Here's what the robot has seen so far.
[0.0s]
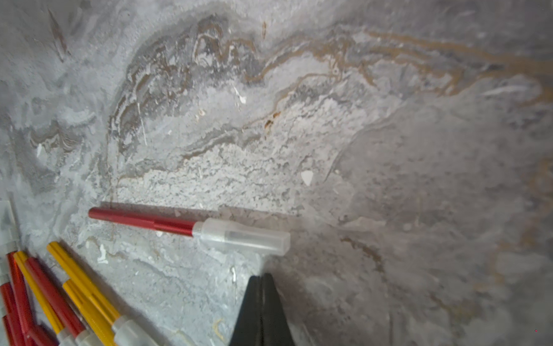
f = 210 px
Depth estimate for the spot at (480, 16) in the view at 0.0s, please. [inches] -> 2.9 inches
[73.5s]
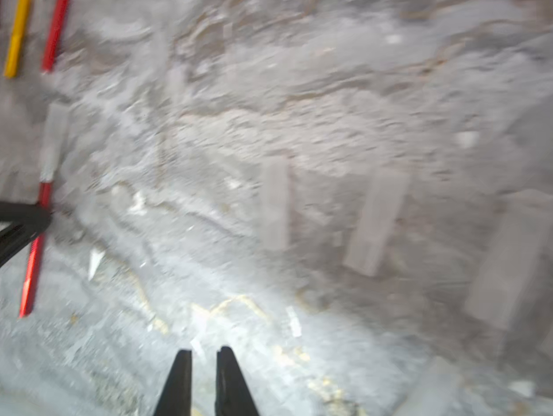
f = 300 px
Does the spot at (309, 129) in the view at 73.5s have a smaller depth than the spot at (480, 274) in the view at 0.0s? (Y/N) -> N
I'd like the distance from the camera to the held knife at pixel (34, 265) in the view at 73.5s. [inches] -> 7.1 inches
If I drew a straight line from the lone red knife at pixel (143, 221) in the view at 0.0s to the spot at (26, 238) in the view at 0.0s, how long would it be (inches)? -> 6.9 inches
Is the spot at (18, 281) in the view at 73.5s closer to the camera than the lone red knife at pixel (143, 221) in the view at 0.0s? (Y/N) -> N
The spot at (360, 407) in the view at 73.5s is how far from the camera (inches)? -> 5.8 inches
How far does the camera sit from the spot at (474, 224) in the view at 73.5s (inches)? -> 5.4 inches
